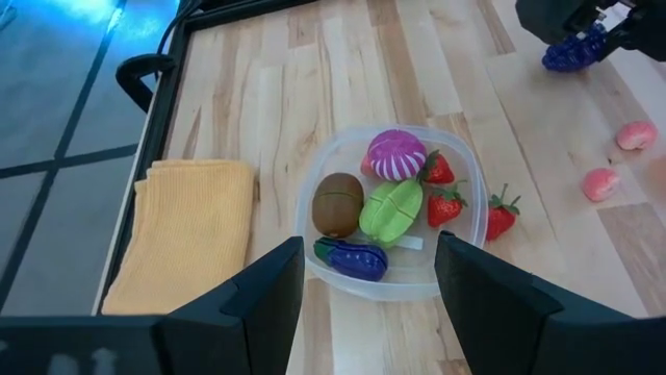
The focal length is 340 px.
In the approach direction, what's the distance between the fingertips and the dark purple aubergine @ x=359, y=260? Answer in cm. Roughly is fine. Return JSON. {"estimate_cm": 17}
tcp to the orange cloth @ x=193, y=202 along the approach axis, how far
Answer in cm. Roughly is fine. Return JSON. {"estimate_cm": 26}
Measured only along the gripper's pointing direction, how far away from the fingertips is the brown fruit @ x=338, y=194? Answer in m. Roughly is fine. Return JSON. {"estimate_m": 0.20}
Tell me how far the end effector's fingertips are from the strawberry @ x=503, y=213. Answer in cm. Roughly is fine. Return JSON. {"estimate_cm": 24}
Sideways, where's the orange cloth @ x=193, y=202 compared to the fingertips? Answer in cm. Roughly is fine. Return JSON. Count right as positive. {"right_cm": -17}
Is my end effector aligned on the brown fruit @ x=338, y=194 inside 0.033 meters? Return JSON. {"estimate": false}
